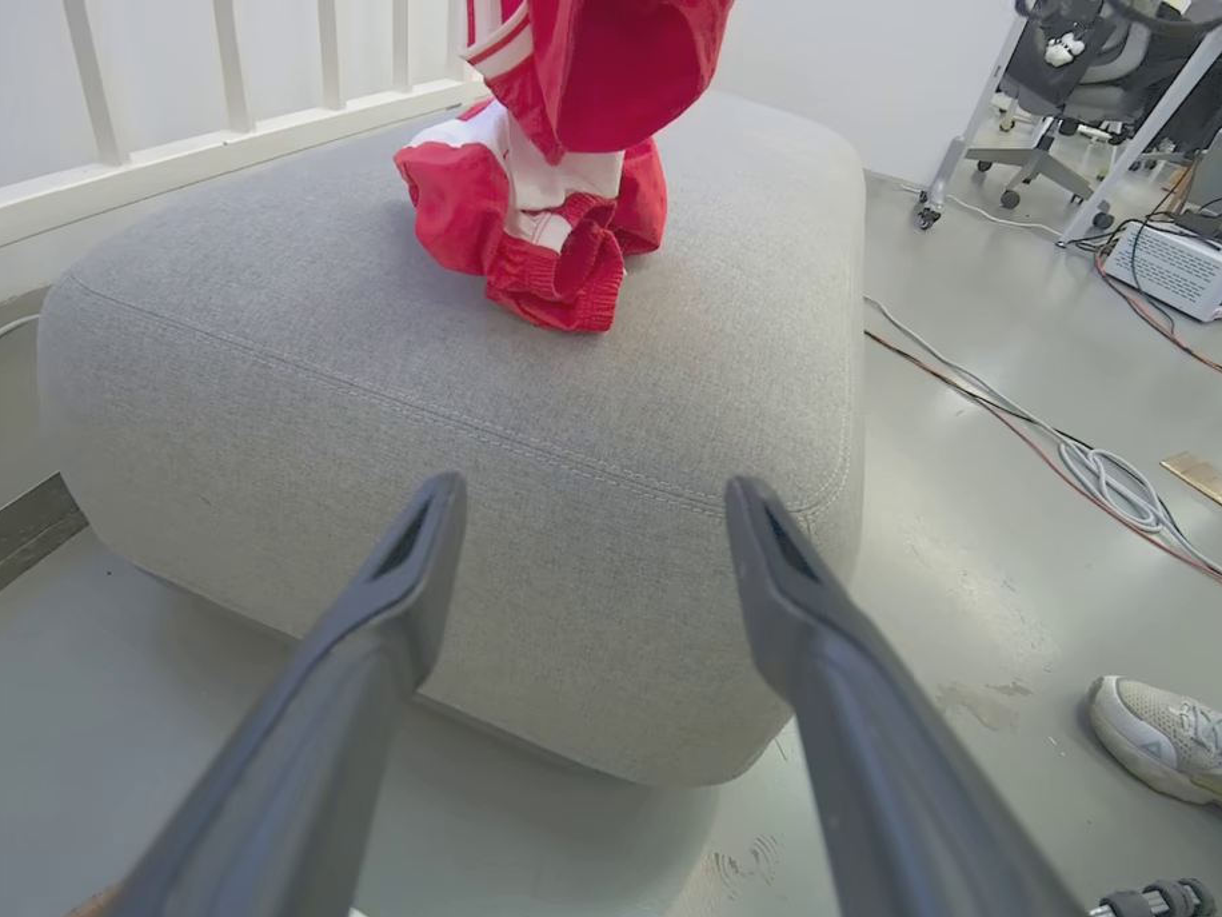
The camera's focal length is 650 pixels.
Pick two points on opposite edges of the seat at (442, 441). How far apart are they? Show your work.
True size ≈ 53.0 cm
Edges: (46, 445), (863, 438)
Apparent size = sqrt((863 - 46)^2 + (445 - 438)^2) = 817 px
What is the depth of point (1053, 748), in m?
0.62
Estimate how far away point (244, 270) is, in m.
0.38
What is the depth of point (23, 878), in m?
0.40
